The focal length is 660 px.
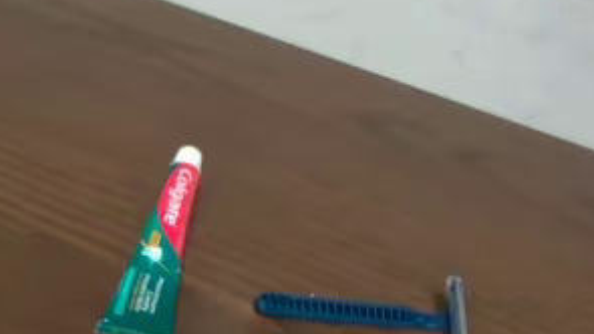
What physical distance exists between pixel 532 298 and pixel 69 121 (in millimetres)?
315

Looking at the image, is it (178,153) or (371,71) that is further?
(371,71)

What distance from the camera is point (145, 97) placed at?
1.569ft

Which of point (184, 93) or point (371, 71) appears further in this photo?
point (371, 71)

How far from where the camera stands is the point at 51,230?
0.343 m

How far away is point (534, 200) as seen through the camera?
0.505 meters

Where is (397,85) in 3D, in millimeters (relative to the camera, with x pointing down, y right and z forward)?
(-77, 94, 613)

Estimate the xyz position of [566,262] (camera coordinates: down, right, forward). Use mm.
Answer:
(64, 182, 447)

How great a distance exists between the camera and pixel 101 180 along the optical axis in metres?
0.388

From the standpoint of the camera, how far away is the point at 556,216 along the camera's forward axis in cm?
49.3

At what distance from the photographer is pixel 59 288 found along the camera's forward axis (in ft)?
1.027

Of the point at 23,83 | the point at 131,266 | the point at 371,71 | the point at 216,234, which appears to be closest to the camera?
the point at 131,266

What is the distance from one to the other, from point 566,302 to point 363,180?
0.152 m

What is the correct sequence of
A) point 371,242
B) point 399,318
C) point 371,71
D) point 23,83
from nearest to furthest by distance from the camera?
1. point 399,318
2. point 371,242
3. point 23,83
4. point 371,71

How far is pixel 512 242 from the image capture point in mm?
449

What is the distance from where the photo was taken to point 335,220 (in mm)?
417

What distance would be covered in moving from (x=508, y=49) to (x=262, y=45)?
22.2cm

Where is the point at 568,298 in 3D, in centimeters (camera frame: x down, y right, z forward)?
(8.3, 17.0, 41.5)

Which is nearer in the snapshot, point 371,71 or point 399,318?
point 399,318

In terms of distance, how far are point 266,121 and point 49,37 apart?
18.9 centimetres

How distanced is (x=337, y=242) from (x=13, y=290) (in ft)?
0.601

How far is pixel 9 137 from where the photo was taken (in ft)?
1.304

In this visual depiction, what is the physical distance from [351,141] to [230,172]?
11.6 cm
